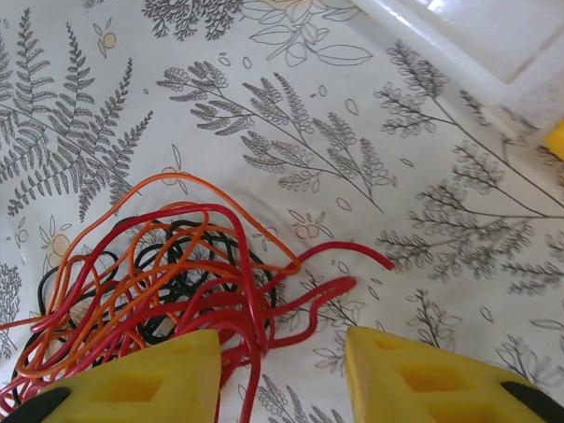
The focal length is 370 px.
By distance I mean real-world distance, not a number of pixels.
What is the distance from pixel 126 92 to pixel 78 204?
57 mm

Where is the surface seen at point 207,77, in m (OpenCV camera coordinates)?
(-0.032, -0.057, 0.154)

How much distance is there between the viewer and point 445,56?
0.10m

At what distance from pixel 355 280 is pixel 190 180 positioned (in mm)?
78

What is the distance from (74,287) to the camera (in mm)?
136

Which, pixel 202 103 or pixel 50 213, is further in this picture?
pixel 50 213

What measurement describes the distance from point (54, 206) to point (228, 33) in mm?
116

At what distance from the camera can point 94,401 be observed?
6.1cm

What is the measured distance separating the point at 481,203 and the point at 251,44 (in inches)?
4.22

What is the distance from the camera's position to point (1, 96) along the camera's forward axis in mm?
185

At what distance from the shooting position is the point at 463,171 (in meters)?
0.13

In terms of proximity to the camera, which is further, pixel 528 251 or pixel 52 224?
pixel 52 224

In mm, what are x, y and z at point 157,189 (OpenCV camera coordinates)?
(-55, -10, 159)

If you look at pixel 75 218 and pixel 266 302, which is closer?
pixel 266 302

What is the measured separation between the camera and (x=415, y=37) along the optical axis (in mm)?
111

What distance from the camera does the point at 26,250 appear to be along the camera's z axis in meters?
0.18

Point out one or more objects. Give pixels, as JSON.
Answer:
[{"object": "cables", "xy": [164, 272]}]

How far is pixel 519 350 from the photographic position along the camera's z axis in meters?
0.12
